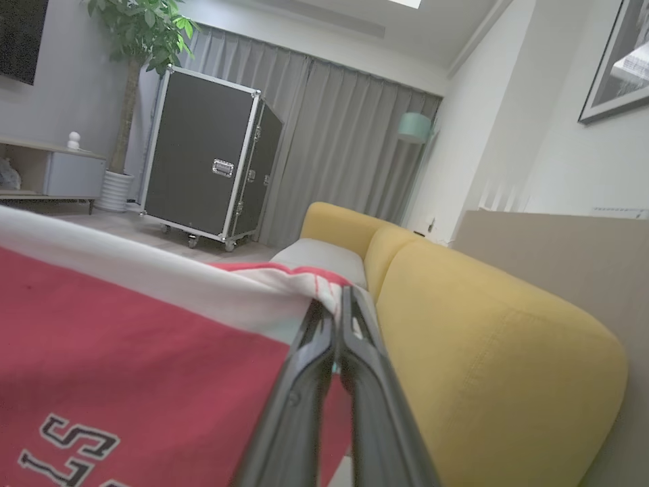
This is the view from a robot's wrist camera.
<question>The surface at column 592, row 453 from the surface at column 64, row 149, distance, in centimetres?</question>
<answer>about 314.4 cm</answer>
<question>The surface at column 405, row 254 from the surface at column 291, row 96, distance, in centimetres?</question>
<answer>about 280.2 cm</answer>
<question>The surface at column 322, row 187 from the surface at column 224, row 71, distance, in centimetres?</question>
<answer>about 159.7 cm</answer>
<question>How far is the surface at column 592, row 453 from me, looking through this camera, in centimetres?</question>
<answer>about 53.6 cm</answer>
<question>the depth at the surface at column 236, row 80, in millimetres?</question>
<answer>about 3677 mm</answer>
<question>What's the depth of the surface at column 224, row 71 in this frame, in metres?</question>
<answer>about 3.683 m</answer>
